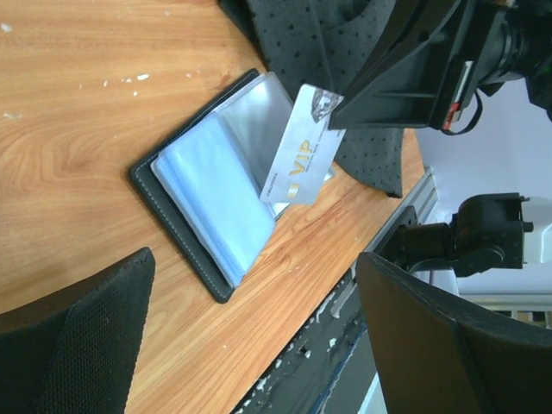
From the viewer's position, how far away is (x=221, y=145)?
243 millimetres

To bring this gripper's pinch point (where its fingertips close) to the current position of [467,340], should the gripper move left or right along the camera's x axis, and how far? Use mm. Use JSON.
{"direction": "right", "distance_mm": 46}

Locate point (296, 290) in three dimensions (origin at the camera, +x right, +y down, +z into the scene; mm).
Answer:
(16, 69, 312)

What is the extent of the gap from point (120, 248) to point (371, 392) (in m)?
0.32

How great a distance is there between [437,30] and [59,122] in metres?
0.23

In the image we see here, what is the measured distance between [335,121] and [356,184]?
19.6cm

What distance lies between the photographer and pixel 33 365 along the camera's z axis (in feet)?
0.22

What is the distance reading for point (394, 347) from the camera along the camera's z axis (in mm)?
110

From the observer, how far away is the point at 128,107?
20.3cm

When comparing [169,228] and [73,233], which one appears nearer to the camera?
[73,233]

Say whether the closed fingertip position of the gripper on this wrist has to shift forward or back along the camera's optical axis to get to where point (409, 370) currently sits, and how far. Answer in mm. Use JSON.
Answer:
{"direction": "back", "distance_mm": 49}

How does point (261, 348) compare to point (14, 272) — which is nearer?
point (14, 272)

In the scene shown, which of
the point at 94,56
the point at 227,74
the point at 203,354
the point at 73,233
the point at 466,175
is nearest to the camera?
the point at 73,233

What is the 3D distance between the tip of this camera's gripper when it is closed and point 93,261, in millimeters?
84

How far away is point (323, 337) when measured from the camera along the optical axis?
0.34 m

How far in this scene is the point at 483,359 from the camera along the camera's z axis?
2.69 inches

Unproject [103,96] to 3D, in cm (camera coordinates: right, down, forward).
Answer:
(-9.1, -5.9, 19.2)

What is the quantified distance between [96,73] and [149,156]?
0.165 ft

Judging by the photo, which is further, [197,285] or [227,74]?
[227,74]

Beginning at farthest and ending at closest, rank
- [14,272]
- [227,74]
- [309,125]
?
1. [227,74]
2. [309,125]
3. [14,272]

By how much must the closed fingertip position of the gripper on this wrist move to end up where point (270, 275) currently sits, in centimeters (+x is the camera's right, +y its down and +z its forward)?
(0.4, 3.3, 13.7)

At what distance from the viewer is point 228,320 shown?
24.3 cm

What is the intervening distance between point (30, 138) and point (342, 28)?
0.32 metres

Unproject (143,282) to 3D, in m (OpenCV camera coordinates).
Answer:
(-0.049, 0.028, 0.136)

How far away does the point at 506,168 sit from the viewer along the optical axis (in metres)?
0.71

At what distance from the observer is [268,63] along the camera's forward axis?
1.028ft

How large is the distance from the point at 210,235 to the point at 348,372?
0.23 metres
